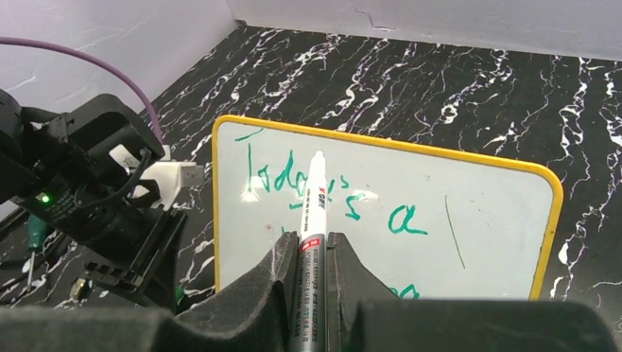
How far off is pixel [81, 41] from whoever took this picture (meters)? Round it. Approx. 0.75 meters
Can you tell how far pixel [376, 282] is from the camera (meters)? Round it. Approx. 0.09 meters
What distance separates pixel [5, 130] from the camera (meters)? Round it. Approx. 0.30 meters
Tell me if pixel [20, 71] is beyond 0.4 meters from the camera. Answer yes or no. Yes
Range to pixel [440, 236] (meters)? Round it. Approx. 0.29 meters
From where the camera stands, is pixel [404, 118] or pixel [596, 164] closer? Pixel [596, 164]
